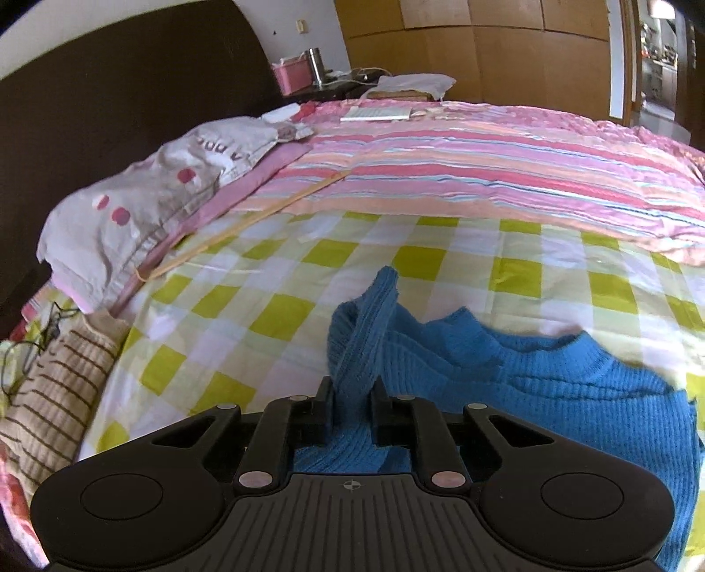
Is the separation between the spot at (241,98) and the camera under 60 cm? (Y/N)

N.

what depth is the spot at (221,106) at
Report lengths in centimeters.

93.4 cm from the camera.

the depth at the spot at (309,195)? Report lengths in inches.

I'd estimate 22.5 in.

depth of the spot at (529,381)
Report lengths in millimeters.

Roughly 217 mm from the viewpoint.

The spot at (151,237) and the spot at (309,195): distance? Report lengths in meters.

It's about 0.293 m.

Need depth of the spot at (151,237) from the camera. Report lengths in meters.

Close to 0.483 m.

